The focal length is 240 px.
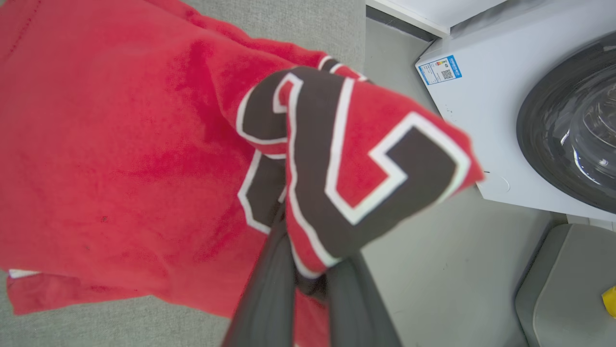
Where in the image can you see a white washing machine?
[481, 120]

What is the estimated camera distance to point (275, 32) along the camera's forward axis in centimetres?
17.9

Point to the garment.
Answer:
[120,159]

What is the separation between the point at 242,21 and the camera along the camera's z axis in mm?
168

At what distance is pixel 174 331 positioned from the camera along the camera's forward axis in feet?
0.53

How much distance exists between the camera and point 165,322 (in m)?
0.16

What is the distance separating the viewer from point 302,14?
0.628 feet

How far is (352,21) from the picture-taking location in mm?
219

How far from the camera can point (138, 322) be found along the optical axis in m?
0.15

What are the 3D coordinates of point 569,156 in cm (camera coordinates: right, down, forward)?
(58.9, -3.0, 49.6)

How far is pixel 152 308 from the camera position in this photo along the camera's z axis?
0.501ft
